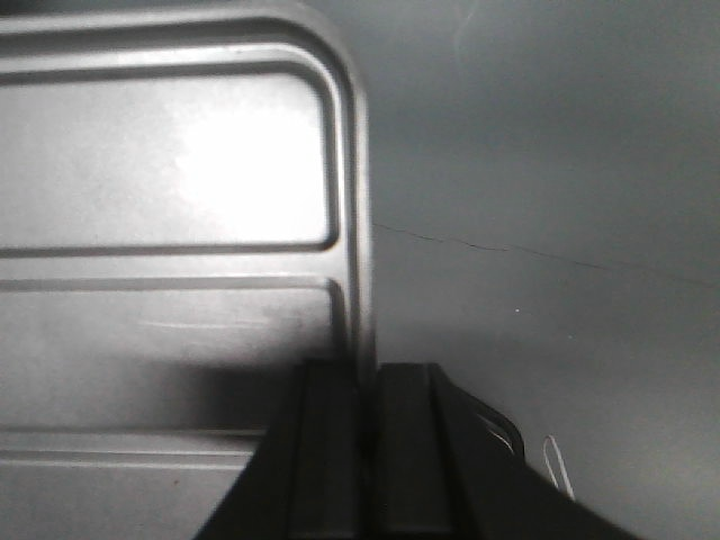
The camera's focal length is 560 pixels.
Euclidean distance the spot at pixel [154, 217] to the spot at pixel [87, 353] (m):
0.03
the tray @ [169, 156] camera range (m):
0.11
